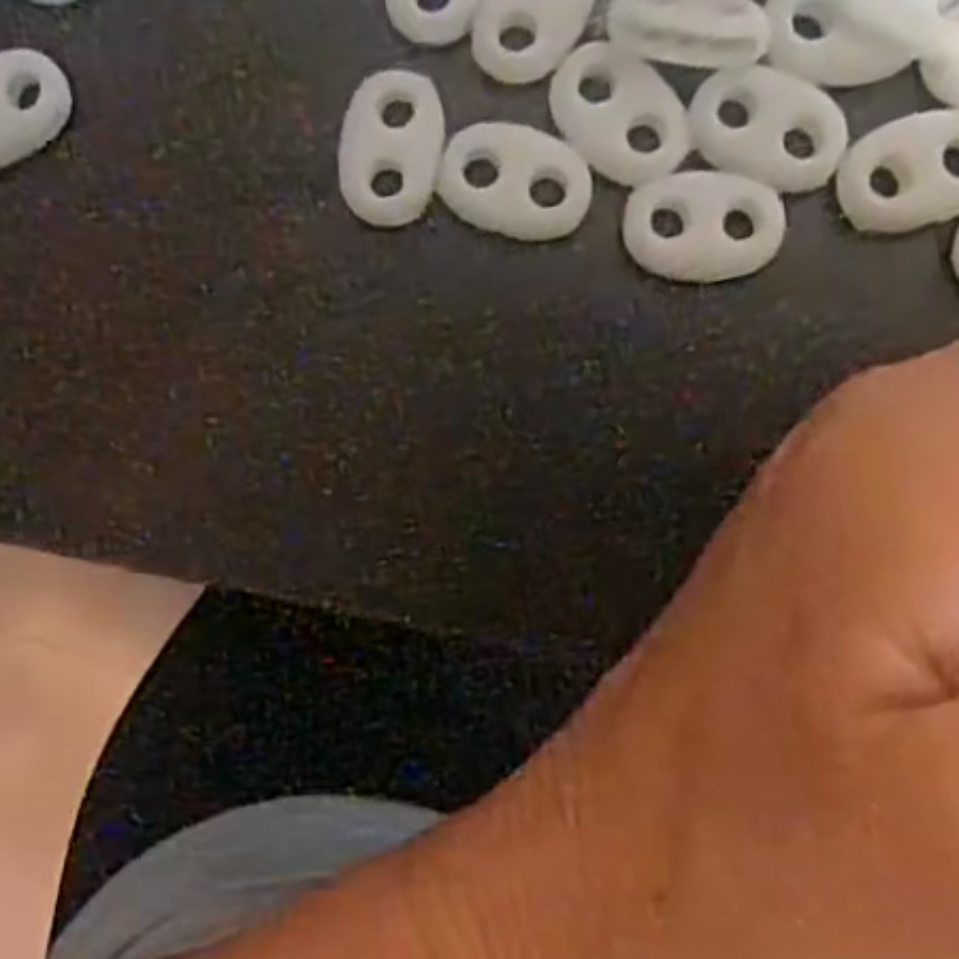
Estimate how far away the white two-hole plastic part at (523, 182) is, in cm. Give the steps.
Opposite edges: (436, 185), (592, 185)
Actual size ≈ 2.3 cm
Apparent size = 592 − 436 = 156 px
Focal length ≈ 1230 px
Depth = focal length × actual size ÷ apparent size = 1230 × 2.3 ÷ 156 = 18.1 cm
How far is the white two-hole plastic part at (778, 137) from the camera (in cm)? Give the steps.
Opposite edges: (693, 97), (843, 154)
Actual size ≈ 2.3 cm
Apparent size = √((843 − 693)² + (154 − 97)²) = 160 px
Depth = focal length × actual size ÷ apparent size = 1230 × 2.3 ÷ 160 = 17.7 cm
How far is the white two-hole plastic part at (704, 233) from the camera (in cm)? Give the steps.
Opposite edges: (622, 226), (786, 226)
Actual size ≈ 2.4 cm
Apparent size = 786 − 622 = 164 px
Depth = focal length × actual size ÷ apparent size = 1230 × 2.4 ÷ 164 = 18.0 cm
